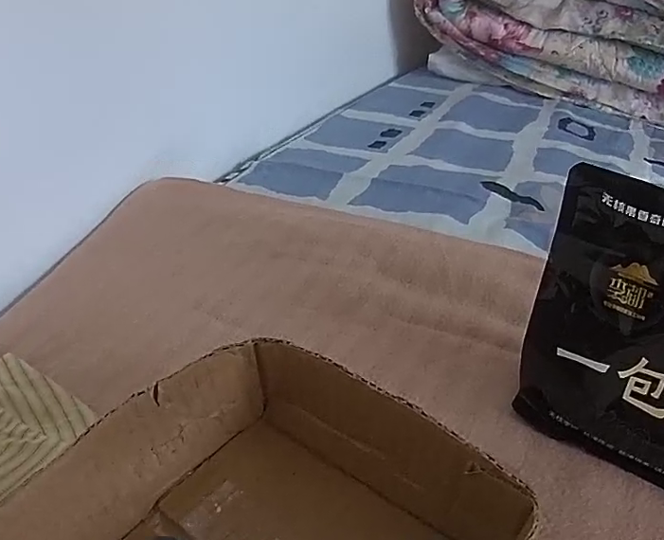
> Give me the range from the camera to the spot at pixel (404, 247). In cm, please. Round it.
47 centimetres
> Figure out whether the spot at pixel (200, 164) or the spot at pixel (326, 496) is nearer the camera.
the spot at pixel (326, 496)
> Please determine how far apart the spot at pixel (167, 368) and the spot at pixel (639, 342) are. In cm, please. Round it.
28 centimetres
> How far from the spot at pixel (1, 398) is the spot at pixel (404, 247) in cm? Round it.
32 centimetres
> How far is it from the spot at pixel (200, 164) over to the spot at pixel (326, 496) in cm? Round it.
46 centimetres
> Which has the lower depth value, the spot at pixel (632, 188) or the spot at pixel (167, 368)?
the spot at pixel (632, 188)
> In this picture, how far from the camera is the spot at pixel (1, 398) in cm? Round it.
33 centimetres
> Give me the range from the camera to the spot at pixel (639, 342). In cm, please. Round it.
27 centimetres
